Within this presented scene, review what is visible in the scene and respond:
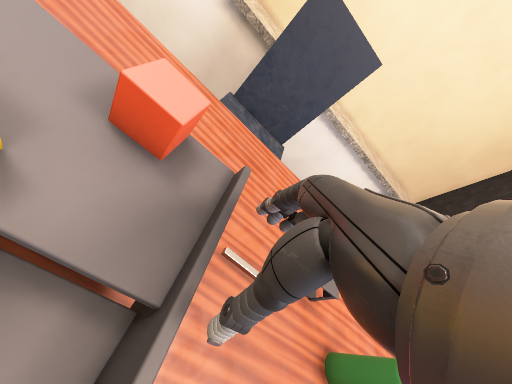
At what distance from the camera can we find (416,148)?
1.788 metres

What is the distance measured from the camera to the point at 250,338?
0.321 metres

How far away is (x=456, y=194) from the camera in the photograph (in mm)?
1909

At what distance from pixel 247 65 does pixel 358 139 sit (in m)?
1.059

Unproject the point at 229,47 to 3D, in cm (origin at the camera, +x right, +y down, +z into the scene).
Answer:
(-18.4, -100.4, 135.3)

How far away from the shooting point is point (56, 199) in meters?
0.116

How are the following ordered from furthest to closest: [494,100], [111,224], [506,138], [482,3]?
[506,138], [494,100], [482,3], [111,224]

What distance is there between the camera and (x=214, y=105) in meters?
0.542

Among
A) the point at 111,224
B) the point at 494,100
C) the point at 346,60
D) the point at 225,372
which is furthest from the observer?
the point at 494,100

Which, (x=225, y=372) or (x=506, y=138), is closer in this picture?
(x=225, y=372)

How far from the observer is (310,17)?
0.879 metres

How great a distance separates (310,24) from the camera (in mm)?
895

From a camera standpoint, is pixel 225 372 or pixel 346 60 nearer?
pixel 225 372

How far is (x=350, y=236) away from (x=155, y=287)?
0.128 metres

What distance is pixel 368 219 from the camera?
0.198 ft

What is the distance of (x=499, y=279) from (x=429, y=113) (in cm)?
218.1

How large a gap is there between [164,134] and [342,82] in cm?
113.2

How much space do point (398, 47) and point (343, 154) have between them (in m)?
0.801

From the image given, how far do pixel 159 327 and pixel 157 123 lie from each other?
0.439 feet

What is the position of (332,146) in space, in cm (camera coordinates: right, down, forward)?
(64.2, -38.2, 163.5)

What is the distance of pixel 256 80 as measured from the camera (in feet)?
3.635

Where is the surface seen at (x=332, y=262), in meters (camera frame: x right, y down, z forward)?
(0.026, 0.024, 0.066)

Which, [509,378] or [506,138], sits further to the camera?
[506,138]
